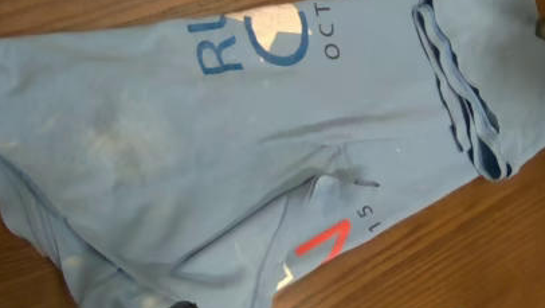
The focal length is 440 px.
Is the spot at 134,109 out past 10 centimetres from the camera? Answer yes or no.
yes
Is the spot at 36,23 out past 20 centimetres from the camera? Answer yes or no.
yes
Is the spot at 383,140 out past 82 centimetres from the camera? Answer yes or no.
no
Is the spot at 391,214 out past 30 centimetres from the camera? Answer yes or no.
yes
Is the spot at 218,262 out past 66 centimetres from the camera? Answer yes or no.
no
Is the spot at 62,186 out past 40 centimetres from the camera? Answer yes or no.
no
